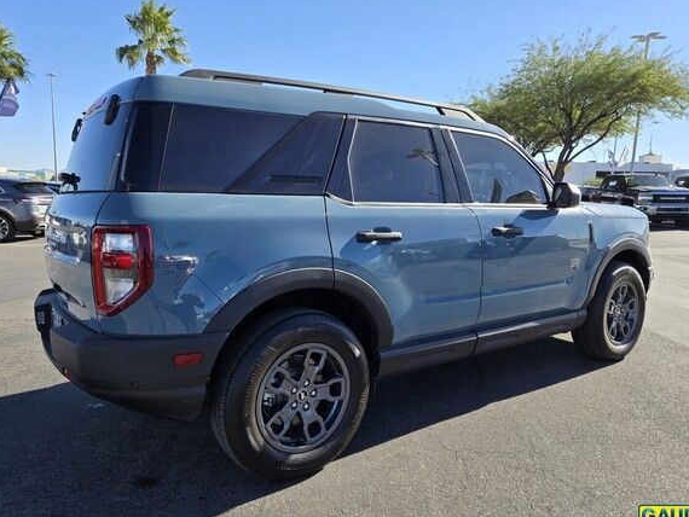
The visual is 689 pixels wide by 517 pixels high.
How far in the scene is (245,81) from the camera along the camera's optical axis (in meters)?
2.96

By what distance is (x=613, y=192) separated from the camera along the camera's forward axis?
19290mm

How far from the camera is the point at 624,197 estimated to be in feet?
61.3

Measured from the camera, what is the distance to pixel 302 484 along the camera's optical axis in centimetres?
275

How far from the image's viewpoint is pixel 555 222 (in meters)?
3.90

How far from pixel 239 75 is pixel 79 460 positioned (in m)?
2.29

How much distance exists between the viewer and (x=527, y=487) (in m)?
2.70

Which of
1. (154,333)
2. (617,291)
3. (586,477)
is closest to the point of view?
(154,333)

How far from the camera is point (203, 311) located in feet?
7.89

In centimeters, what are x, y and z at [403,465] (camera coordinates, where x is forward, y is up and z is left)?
(290, -113, -32)

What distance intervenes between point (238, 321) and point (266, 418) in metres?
0.59

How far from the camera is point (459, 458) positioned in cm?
298

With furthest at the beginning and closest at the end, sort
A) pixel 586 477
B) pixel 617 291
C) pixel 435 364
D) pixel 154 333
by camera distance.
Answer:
1. pixel 617 291
2. pixel 435 364
3. pixel 586 477
4. pixel 154 333

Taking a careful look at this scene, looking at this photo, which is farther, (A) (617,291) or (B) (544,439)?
(A) (617,291)

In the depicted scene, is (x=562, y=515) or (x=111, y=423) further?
(x=111, y=423)

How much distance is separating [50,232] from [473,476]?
2.71 meters

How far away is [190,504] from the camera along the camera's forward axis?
2546 mm

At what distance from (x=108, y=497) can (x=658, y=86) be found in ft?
84.5

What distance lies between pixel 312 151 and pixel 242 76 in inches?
22.8

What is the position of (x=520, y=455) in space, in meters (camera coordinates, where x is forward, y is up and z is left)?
(3.01, -1.12, -1.00)

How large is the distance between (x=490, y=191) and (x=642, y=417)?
70.6 inches

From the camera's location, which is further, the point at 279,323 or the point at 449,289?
the point at 449,289

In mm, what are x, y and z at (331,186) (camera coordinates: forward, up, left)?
(2868, 385, 69)
